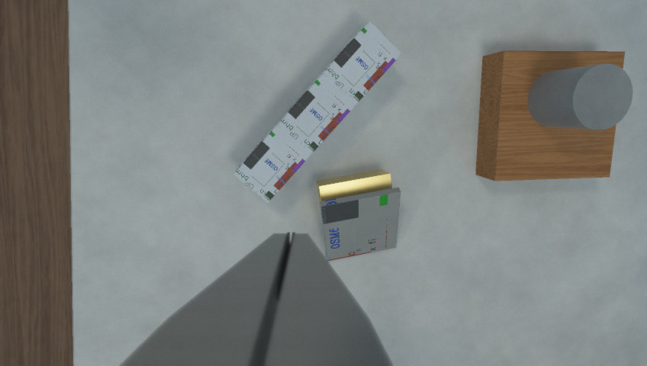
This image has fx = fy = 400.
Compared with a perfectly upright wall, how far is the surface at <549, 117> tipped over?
Approx. 0 deg
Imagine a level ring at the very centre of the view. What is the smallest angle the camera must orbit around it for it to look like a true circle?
Approx. 12 deg
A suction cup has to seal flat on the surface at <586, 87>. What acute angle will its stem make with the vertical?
Approx. 0 deg
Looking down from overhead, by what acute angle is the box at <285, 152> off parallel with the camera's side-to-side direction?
Approx. 48 deg
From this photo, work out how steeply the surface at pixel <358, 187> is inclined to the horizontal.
Approx. 0 deg
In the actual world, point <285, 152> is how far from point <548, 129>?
Approx. 23.0 centimetres
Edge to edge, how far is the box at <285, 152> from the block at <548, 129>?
Approx. 8.9 centimetres
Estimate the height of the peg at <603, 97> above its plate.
Approx. 5.3 centimetres
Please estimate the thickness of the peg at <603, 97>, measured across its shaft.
Approx. 4.8 centimetres
